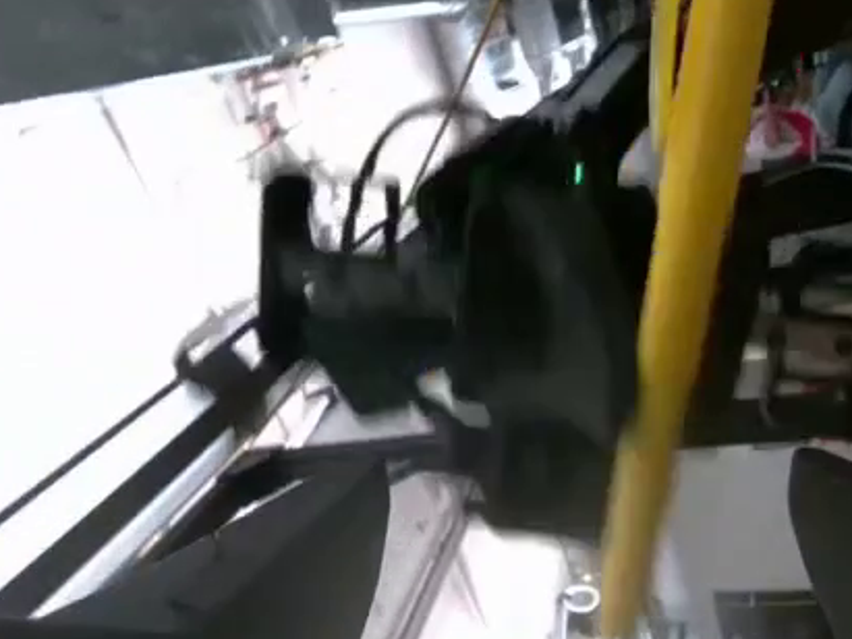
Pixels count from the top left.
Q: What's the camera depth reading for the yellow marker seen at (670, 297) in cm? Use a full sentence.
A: Seen from the camera, the yellow marker seen at (670, 297) lies at a depth of 11.1cm.
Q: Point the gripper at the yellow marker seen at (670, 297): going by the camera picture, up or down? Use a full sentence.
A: In this camera frame, the fingers aim at the yellow marker seen at (670, 297) once they move up.
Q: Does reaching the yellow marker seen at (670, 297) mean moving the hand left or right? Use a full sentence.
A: Relative to my fingers, the yellow marker seen at (670, 297) is on my right.
